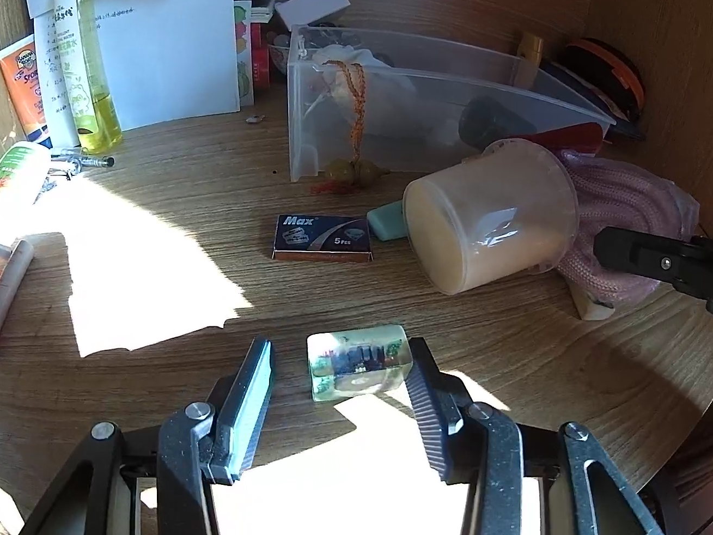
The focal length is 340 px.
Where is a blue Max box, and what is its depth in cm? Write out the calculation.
Position in the image: (322, 237)
Edge pixels: (274, 237), (369, 240)
Size in pixels = √((369 − 274)² + (240 − 237)²) = 95 px
Actual size ≈ 4.8 cm
Distance from the camera = focal length × actual size ÷ size in pixels = 340 × 4.8 ÷ 95 = 17.2 cm
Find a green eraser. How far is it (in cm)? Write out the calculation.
Position in the image: (386, 221)
Edge pixels: (383, 205), (391, 240)
Size in pixels = √((391 − 383)² + (240 − 205)²) = 36 px
Actual size ≈ 2.0 cm
Distance from the camera = focal length × actual size ÷ size in pixels = 340 × 2.0 ÷ 36 = 18.9 cm
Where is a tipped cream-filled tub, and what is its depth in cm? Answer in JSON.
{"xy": [487, 216], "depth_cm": 12.0}
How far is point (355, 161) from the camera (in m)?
0.196
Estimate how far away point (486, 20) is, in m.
0.354
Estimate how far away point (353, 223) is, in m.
0.174
